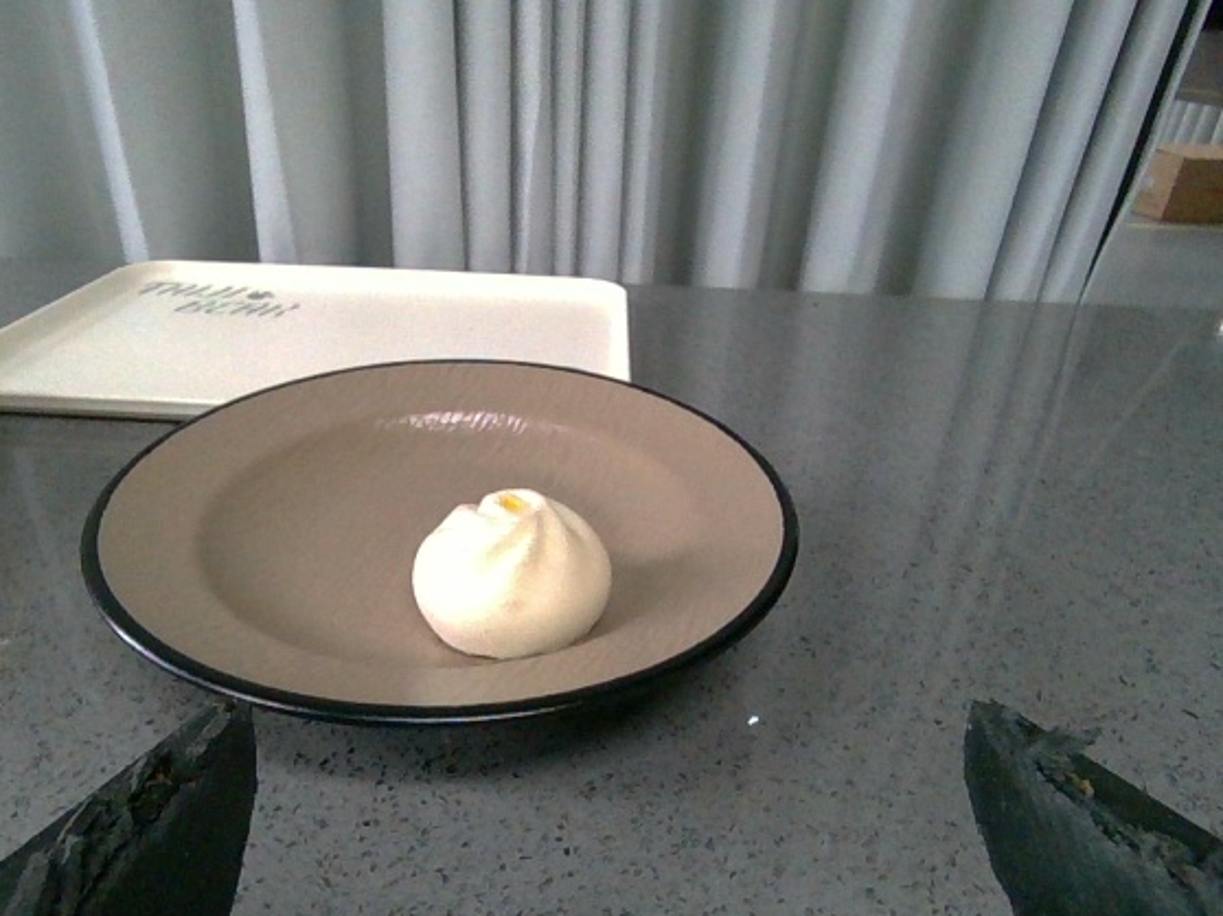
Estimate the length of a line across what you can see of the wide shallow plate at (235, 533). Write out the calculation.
Actual span: about 21.2 cm
Edge pixels: (82, 543), (796, 543)
Span in pixels = 796 - 82 = 714 px
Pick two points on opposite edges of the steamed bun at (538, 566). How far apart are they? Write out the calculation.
Actual span: about 5.6 cm
Edge pixels: (420, 606), (603, 545)
Span in pixels = sqrt((603 - 420)^2 + (606 - 545)^2) = 193 px
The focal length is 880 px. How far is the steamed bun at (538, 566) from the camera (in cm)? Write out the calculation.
Depth = focal length * actual span / span in pixels = 880 * 5.6 / 193 = 25.5 cm
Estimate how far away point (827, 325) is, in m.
0.64
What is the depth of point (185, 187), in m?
0.70
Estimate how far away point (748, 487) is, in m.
0.30
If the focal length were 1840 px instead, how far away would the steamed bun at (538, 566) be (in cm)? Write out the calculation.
Depth = focal length * actual span / span in pixels = 1840 * 5.6 / 193 = 53.4 cm
